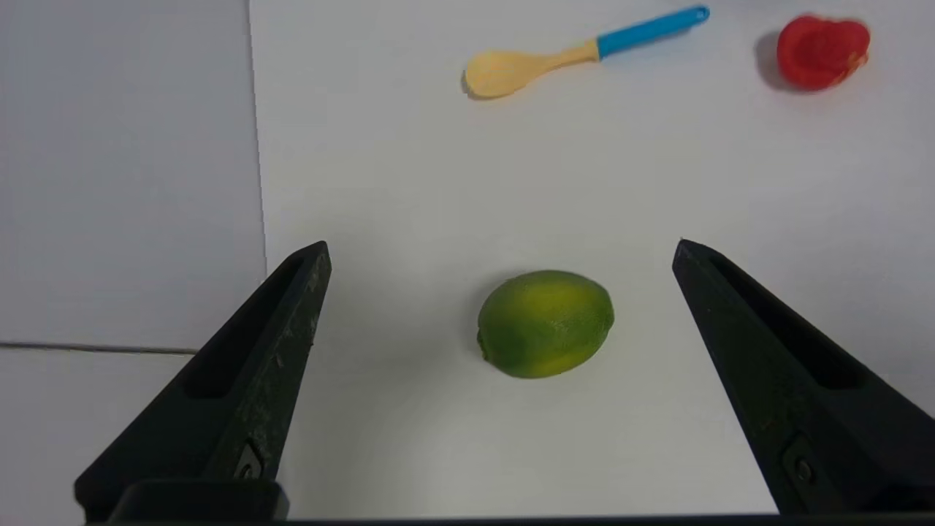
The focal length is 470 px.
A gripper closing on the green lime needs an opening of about 8.5 cm.
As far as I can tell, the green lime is 27.0 cm from the camera.
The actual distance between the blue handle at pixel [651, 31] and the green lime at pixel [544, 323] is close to 22.7 cm.
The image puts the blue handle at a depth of 33.4 cm.
